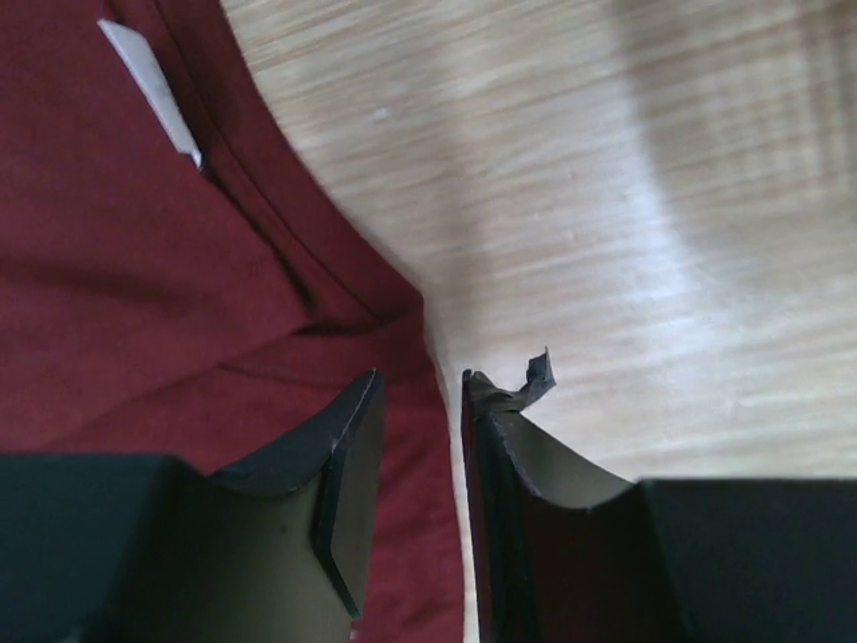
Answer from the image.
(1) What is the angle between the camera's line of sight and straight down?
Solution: 23 deg
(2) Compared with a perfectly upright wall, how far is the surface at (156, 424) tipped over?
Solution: 82 deg
